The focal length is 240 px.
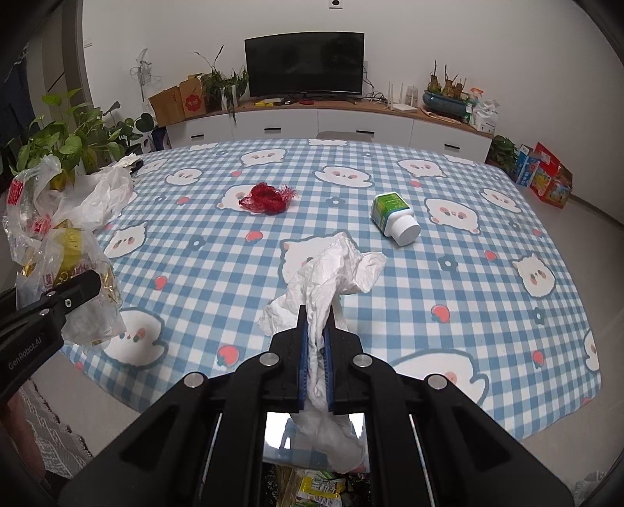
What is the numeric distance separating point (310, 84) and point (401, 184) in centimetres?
125.8

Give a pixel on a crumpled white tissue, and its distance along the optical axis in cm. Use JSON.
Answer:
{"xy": [332, 269], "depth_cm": 12.2}

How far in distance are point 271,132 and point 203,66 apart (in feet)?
2.678

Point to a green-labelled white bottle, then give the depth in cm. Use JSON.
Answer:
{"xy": [394, 218], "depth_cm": 28.6}

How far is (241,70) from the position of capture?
122.8cm

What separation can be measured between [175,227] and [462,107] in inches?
64.46

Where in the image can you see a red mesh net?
(267,199)

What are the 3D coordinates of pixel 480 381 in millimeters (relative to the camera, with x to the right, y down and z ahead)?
(165, 130, 179)

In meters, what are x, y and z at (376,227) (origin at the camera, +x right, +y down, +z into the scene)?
(0.082, -0.037, 0.328)

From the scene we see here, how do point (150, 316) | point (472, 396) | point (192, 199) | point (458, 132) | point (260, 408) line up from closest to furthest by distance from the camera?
point (260, 408), point (472, 396), point (150, 316), point (192, 199), point (458, 132)

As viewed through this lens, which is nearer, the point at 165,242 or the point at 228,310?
the point at 228,310

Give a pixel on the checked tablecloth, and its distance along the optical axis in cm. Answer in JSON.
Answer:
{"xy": [449, 312], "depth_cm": 23.6}

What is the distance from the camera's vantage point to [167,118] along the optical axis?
122.8cm

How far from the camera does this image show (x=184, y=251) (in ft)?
0.990

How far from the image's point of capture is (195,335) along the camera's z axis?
0.221 meters

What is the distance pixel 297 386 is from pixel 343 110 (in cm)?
145.2

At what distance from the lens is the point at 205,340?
218mm

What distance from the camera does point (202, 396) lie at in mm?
55

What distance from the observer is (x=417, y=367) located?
0.198 metres

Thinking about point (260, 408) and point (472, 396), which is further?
point (472, 396)

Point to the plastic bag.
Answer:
(74, 273)

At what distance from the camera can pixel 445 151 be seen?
1.290 metres
